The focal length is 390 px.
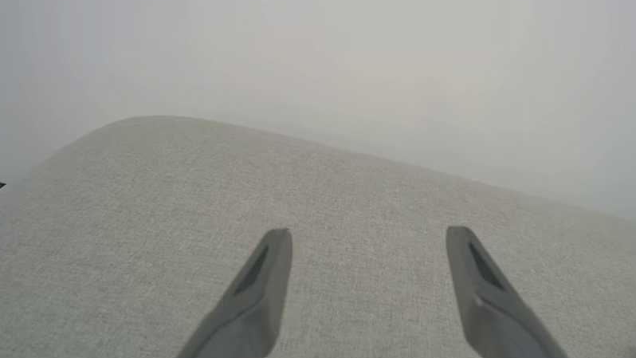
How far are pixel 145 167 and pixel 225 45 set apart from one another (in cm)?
28.7

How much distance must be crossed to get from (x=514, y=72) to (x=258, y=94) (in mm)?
397

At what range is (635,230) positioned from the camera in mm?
365

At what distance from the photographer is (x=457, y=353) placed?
0.240 meters

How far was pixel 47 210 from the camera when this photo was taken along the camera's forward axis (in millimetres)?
316

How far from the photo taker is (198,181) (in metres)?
0.365

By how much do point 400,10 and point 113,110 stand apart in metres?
0.482

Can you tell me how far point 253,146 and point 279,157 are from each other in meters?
0.033

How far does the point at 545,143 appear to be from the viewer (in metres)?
0.612

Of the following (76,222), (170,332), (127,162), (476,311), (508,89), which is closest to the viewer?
(476,311)

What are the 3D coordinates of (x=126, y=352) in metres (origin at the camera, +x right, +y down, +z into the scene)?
(-0.106, 0.097, 0.235)

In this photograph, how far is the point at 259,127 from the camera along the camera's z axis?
65.9 centimetres

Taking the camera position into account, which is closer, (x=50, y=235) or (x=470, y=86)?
(x=50, y=235)

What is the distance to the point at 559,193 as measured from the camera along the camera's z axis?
0.656 metres

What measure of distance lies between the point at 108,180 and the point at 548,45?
22.75 inches

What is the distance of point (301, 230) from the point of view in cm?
32.1

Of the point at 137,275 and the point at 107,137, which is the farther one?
the point at 107,137

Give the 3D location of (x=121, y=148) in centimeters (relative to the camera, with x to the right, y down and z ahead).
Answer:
(-18.6, -2.9, 40.2)

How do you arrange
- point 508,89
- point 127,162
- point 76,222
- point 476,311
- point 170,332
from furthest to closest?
point 508,89
point 127,162
point 76,222
point 170,332
point 476,311

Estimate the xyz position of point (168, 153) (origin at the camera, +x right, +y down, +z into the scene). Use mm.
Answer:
(-142, -25, 401)

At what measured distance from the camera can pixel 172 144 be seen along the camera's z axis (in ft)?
1.373

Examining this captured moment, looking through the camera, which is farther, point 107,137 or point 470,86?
point 470,86

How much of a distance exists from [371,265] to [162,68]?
49.0cm
